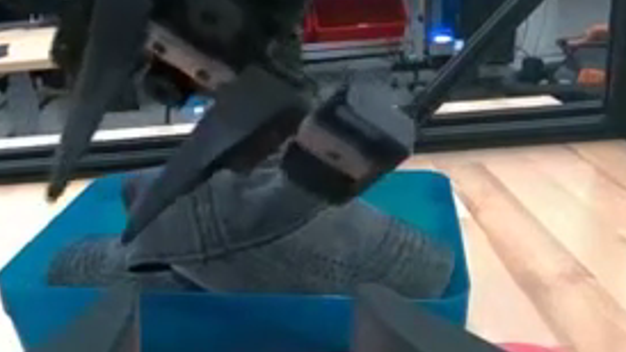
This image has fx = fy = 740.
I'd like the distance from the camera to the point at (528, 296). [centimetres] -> Roughly 50.7 centimetres from the viewpoint.
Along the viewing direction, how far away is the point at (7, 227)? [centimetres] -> Approximately 64.7 centimetres.
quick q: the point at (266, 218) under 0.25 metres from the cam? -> no
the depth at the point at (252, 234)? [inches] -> Around 15.3 inches.
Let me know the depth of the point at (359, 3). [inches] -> About 162.8 inches.
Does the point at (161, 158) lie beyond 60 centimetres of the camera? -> yes
